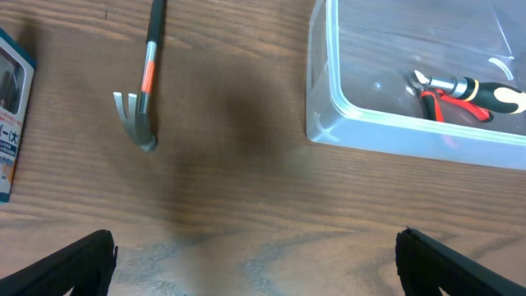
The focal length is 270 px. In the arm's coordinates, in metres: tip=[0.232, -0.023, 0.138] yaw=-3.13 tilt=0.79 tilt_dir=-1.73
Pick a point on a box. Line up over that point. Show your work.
Box: at (17, 64)
Going straight down, the gripper lands at: (232, 238)
Error right in the picture ~ -0.194 m
Error up in the picture ~ 0.140 m
Picture right, in the arm's axes = (cos(yaw), sin(yaw)) = (cos(-3.13), sin(-3.13)) = (-1.000, -0.012)
Picture up, in the arm's axes = (-sin(yaw), cos(yaw)) = (0.012, -1.000)
Move = error right * picture right + error up * picture up = -0.194 * (-1.000, -0.012) + 0.140 * (0.012, -1.000) = (0.196, -0.138) m
Target = tip + move = (0.232, -0.023) + (0.196, -0.138) = (0.428, -0.161) m
Distance to move = sqrt(0.196**2 + (-0.138)**2) = 0.240 m
Lined up to begin with (within 0.02 m)? 0.240 >= 0.02, so no
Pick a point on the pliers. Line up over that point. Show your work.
Pliers: at (430, 95)
Going straight down, the gripper lands at: (232, 238)
Error right in the picture ~ 0.209 m
Error up in the picture ~ 0.153 m
Picture right, in the arm's axes = (cos(yaw), sin(yaw)) = (cos(-3.13), sin(-3.13)) = (-1.000, -0.012)
Picture up, in the arm's axes = (-sin(yaw), cos(yaw)) = (0.012, -1.000)
Move = error right * picture right + error up * picture up = 0.209 * (-1.000, -0.012) + 0.153 * (0.012, -1.000) = (-0.207, -0.156) m
Target = tip + move = (0.232, -0.023) + (-0.207, -0.156) = (0.025, -0.179) m
Distance to move = sqrt((-0.207)**2 + (-0.156)**2) = 0.259 m
Lined up to begin with (within 0.02 m)? 0.259 >= 0.02, so no
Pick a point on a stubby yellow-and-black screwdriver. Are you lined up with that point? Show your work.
Stubby yellow-and-black screwdriver: at (499, 98)
Going straight down, the gripper lands at: (232, 238)
Error right in the picture ~ 0.279 m
Error up in the picture ~ 0.148 m
Picture right, in the arm's axes = (cos(yaw), sin(yaw)) = (cos(-3.13), sin(-3.13)) = (-1.000, -0.012)
Picture up, in the arm's axes = (-sin(yaw), cos(yaw)) = (0.012, -1.000)
Move = error right * picture right + error up * picture up = 0.279 * (-1.000, -0.012) + 0.148 * (0.012, -1.000) = (-0.277, -0.151) m
Target = tip + move = (0.232, -0.023) + (-0.277, -0.151) = (-0.045, -0.174) m
Distance to move = sqrt((-0.277)**2 + (-0.151)**2) = 0.315 m
Lined up (within 0.02 m)? 0.315 >= 0.02, so no
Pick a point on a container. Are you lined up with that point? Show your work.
Container: at (379, 39)
Going straight down, the gripper lands at: (232, 238)
Error right in the picture ~ 0.171 m
Error up in the picture ~ 0.238 m
Picture right, in the arm's axes = (cos(yaw), sin(yaw)) = (cos(-3.13), sin(-3.13)) = (-1.000, -0.012)
Picture up, in the arm's axes = (-sin(yaw), cos(yaw)) = (0.012, -1.000)
Move = error right * picture right + error up * picture up = 0.171 * (-1.000, -0.012) + 0.238 * (0.012, -1.000) = (-0.168, -0.240) m
Target = tip + move = (0.232, -0.023) + (-0.168, -0.240) = (0.064, -0.263) m
Distance to move = sqrt((-0.168)**2 + (-0.240)**2) = 0.293 m
Lined up (within 0.02 m)? 0.293 >= 0.02, so no
